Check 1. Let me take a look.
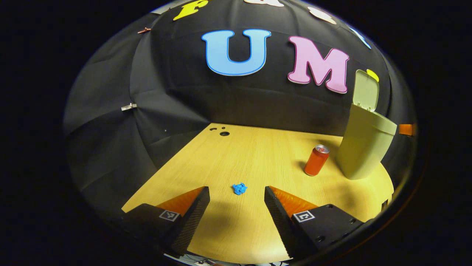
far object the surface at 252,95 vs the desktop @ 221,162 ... the surface at 252,95
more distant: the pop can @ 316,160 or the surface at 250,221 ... the pop can @ 316,160
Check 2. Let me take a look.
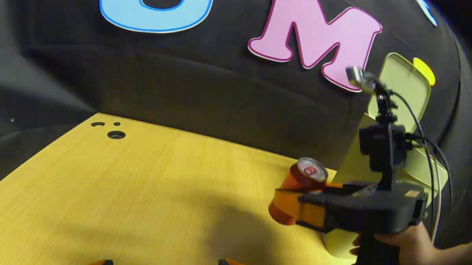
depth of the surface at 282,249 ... 373 millimeters
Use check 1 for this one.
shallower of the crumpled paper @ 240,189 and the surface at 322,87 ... the crumpled paper @ 240,189
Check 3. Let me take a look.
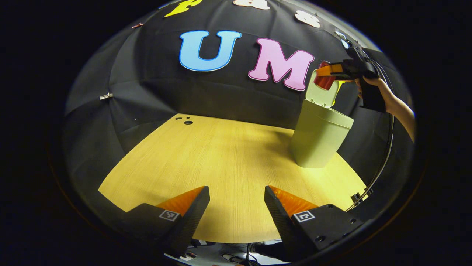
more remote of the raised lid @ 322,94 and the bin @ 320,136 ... the raised lid
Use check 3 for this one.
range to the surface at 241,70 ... 539 millimeters
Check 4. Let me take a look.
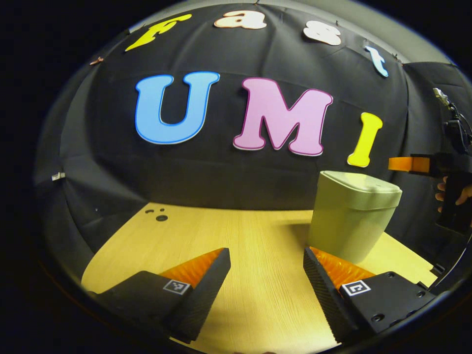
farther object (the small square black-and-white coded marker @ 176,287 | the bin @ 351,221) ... the bin
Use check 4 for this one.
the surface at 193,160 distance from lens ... 592 millimeters
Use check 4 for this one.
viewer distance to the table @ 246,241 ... 503 millimeters
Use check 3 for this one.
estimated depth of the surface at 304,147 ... 432 millimeters
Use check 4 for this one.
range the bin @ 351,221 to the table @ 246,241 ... 357 millimeters
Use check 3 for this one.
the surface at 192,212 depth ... 86 millimeters
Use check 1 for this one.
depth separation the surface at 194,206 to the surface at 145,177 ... 475 millimeters
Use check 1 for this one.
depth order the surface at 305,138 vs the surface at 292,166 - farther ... the surface at 305,138
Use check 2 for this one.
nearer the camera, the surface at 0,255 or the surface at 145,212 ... the surface at 0,255
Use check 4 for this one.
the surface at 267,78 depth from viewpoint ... 460 millimeters
